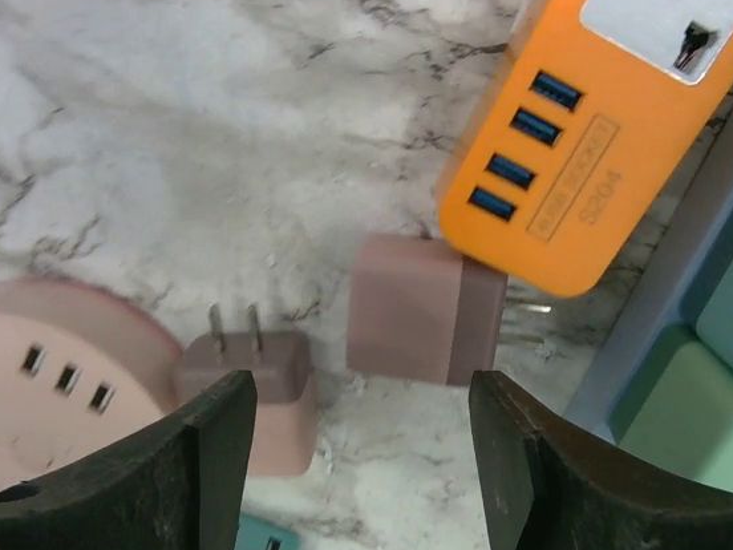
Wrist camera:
1. Trimming one side off the image so that the orange power strip seen at x=627, y=57 is cut out, which side goes, the left or right?
Right
2. Hand placement for shoving the orange power strip seen at x=627, y=57 toward the gripper: left or right side of it, from the camera's view?
Right
3. Cutting away the image from the bottom up, is the orange power strip seen at x=627, y=57 gone before the plug seen at x=263, y=352?
No
